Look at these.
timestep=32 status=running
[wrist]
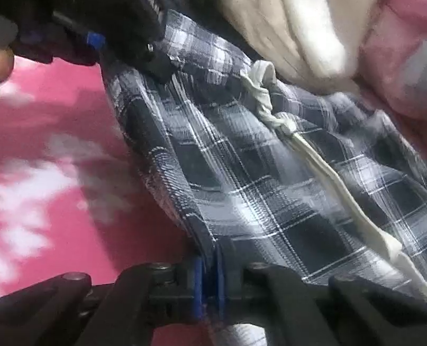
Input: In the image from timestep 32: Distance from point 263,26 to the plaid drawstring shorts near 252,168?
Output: approx. 19.9 centimetres
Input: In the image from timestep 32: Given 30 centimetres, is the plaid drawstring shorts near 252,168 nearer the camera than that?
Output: yes
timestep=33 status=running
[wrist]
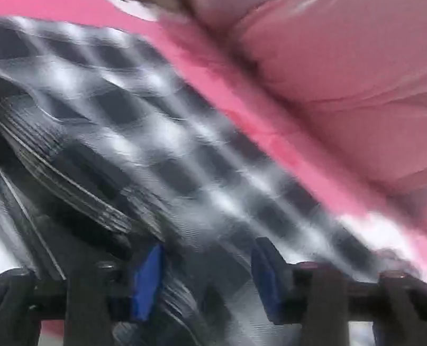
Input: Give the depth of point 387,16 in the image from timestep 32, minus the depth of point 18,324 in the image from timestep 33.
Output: 34.6 centimetres
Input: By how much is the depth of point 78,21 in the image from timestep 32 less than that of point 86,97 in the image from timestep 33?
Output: 10.3 centimetres
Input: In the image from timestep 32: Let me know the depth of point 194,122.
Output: approx. 23.0 centimetres
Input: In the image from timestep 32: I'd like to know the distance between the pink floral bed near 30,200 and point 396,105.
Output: approx. 40.6 centimetres
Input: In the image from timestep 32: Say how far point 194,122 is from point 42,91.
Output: approx. 10.7 centimetres
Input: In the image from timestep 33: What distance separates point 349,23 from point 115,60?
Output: approx. 28.9 centimetres
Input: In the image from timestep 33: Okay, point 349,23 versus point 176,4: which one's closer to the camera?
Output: point 349,23
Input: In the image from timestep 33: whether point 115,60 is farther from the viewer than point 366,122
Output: no
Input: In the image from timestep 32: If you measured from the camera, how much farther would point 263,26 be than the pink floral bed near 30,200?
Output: approx. 18.9 centimetres
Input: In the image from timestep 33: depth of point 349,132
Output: approx. 55.2 centimetres
